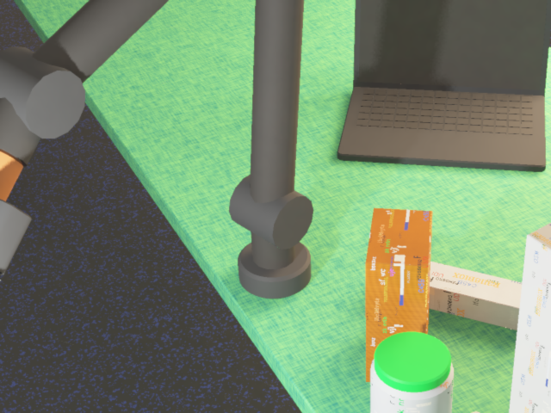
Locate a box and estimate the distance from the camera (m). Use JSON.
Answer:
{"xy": [397, 276], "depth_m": 1.210}

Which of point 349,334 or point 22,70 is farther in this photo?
point 349,334

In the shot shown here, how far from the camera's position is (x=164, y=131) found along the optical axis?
177.5 centimetres

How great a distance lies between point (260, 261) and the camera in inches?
56.21

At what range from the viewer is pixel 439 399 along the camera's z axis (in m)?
1.16

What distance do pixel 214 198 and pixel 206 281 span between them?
937 millimetres

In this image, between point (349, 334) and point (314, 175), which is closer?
point (349, 334)

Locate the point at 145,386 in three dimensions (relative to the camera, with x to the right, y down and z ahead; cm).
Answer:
(-25.9, 36.1, 227.9)

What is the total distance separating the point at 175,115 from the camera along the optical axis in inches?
71.32

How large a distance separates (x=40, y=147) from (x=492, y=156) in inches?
65.66

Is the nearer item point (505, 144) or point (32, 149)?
point (32, 149)

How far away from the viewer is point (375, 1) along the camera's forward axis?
5.836 feet

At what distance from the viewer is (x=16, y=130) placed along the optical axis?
1.10 m

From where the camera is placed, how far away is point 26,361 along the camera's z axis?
92.74 inches

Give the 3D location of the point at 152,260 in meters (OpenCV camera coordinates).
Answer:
(-0.281, 0.123, 2.611)

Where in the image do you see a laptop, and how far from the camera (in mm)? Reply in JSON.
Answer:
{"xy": [449, 83], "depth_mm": 1803}

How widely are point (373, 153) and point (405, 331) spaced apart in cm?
47.2

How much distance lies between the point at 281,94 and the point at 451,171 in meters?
0.43

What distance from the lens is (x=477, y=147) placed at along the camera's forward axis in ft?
5.49
